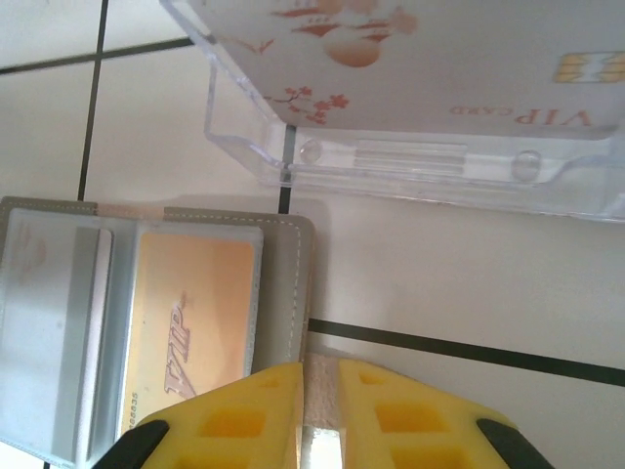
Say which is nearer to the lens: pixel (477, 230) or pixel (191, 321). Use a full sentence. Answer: In the comparison between pixel (477, 230) and pixel (191, 321), the closer to the camera is pixel (477, 230).
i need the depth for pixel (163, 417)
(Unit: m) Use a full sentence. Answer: The camera is separated from pixel (163, 417) by 0.065 m.
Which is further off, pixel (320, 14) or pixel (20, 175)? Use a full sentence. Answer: In terms of distance to the camera, between pixel (320, 14) and pixel (20, 175) the larger belongs to pixel (20, 175).
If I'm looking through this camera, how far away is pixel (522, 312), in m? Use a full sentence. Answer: The estimated depth of pixel (522, 312) from the camera is 0.098 m.
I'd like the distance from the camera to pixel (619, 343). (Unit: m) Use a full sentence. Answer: As far as I can tell, pixel (619, 343) is 0.090 m from the camera.
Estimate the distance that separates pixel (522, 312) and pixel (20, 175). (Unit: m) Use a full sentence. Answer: In the real scene, pixel (522, 312) and pixel (20, 175) are separated by 0.218 m, point to point.
